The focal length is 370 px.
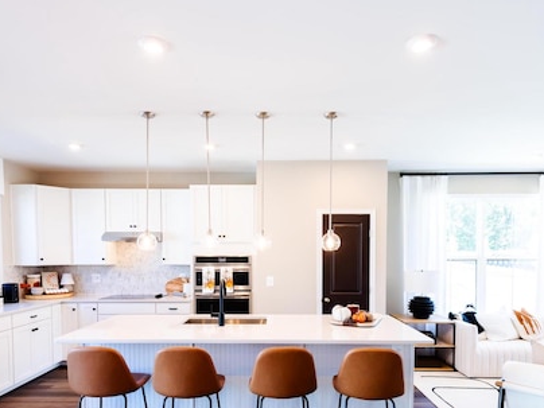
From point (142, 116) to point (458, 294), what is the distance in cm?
501

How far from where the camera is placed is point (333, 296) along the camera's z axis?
466 cm

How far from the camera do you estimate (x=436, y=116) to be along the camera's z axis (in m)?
2.88

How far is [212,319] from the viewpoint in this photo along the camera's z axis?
340cm

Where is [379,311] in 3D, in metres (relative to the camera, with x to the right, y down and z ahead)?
(1.33, 1.32, 4.59)

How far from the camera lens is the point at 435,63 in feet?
6.37

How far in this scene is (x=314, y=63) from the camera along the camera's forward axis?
6.51 feet

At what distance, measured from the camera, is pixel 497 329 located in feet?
14.6

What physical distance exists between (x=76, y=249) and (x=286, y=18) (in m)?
4.95

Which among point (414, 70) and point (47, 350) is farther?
point (47, 350)

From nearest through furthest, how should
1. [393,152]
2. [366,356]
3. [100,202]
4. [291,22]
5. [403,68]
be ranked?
1. [291,22]
2. [403,68]
3. [366,356]
4. [393,152]
5. [100,202]

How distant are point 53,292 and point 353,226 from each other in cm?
407

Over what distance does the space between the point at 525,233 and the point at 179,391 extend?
527 cm

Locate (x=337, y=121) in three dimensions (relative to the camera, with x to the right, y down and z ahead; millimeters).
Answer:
(552, -692, 3058)

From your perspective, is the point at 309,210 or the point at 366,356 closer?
the point at 366,356

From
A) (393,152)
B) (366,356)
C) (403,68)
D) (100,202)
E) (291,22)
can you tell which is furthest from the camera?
(100,202)

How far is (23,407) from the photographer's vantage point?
3.73 metres

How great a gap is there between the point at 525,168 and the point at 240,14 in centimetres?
520

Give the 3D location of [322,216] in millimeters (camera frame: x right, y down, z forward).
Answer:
(646, 143, 4666)

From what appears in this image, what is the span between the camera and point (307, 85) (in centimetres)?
230

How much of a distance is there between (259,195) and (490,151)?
2751 millimetres

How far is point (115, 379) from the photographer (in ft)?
8.32

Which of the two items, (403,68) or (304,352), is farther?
(304,352)
